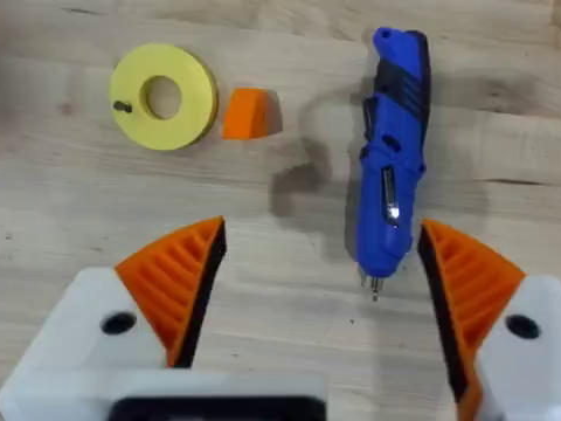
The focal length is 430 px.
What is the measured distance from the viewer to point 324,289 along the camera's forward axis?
409 millimetres

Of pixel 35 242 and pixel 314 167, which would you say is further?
pixel 35 242

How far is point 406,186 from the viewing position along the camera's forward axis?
34.6 cm

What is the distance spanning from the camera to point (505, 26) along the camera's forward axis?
0.351 metres

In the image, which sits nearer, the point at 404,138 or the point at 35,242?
the point at 404,138

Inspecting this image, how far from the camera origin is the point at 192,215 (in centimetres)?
40.6

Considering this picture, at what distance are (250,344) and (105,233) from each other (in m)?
0.175

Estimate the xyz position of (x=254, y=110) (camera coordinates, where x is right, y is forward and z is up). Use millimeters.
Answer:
(-19, 315, 74)

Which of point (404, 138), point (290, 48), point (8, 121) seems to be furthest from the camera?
point (8, 121)

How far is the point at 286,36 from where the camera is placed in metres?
0.368

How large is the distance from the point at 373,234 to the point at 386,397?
18.3 cm

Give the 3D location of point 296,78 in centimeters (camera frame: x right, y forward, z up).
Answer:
(1.4, 37.4, 11.6)

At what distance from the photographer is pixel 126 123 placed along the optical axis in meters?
0.379

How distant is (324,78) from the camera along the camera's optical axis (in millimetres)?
372

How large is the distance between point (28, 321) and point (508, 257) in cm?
46.9

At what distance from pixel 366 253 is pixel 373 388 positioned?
0.515 feet

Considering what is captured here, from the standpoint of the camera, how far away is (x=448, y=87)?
364 millimetres

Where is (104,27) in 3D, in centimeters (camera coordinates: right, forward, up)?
(-15.2, 38.0, 15.9)

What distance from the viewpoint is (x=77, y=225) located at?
0.417m

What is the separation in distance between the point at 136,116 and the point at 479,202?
1.036 ft

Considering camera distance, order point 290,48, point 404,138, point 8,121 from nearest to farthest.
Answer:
point 404,138 → point 290,48 → point 8,121

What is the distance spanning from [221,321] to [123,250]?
11.5cm
